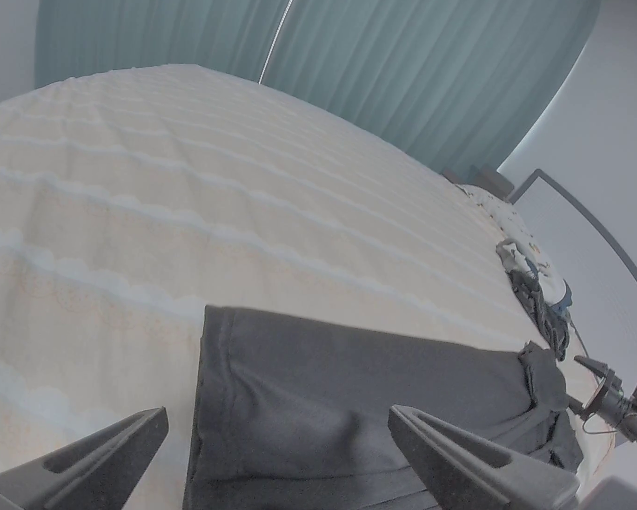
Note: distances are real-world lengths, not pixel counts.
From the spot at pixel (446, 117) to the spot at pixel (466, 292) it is 150.1 cm.
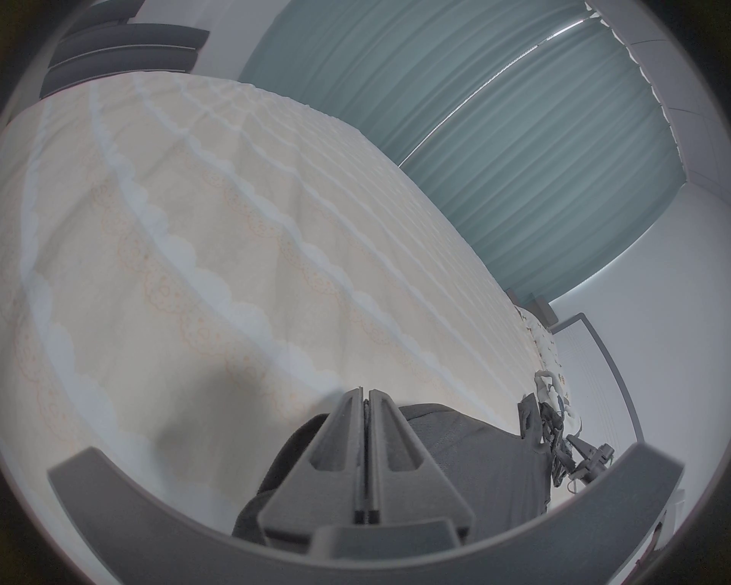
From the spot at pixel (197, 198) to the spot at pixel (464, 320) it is 35.6 cm.
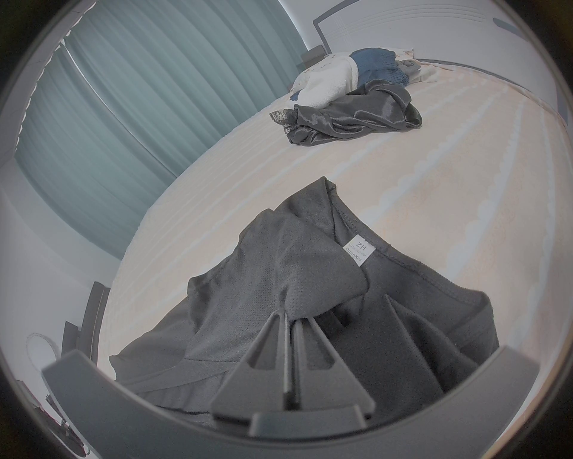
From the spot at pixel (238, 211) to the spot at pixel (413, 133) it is 28.2 cm.
